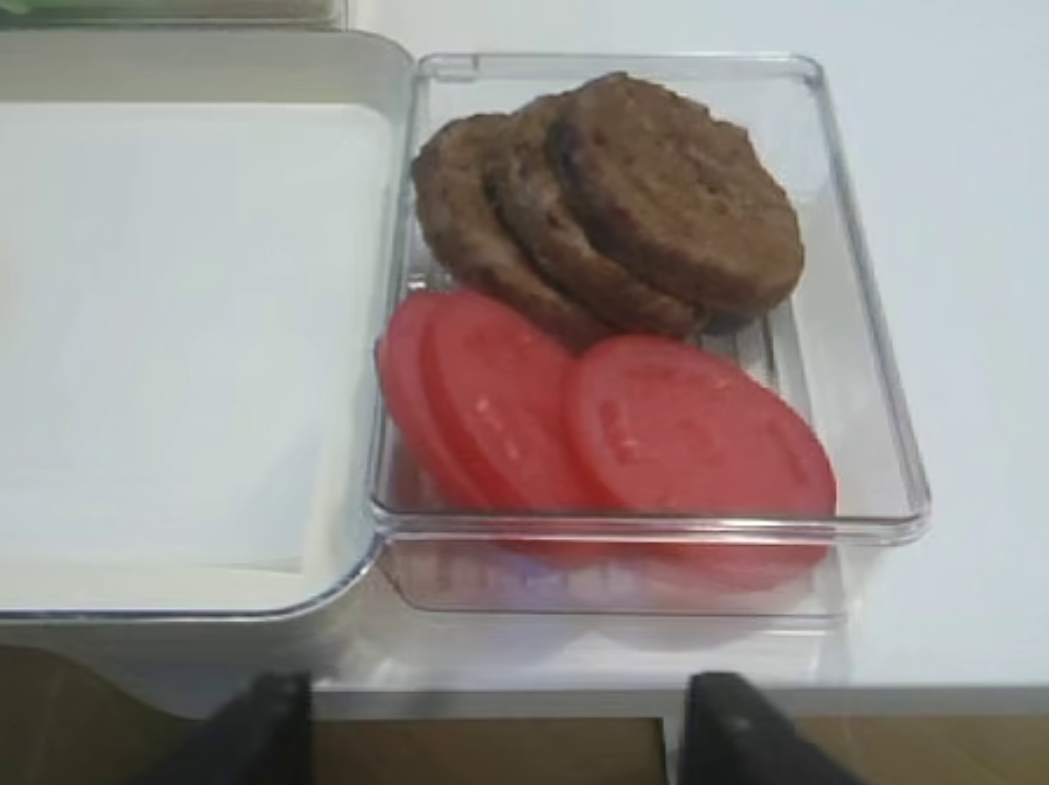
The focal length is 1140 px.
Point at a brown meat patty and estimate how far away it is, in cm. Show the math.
Position in the image: (674, 195)
Edge pixels: (561, 116), (800, 275)
Size in pixels = sqrt((800 - 561)**2 + (275 - 116)**2) = 287 px
True size ~ 8.7 cm
Depth = focal length * true size / size in pixels = 1140 * 8.7 / 287 = 34.6 cm
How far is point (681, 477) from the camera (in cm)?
30.1
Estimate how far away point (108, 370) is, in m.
0.35
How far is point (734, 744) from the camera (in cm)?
9.9
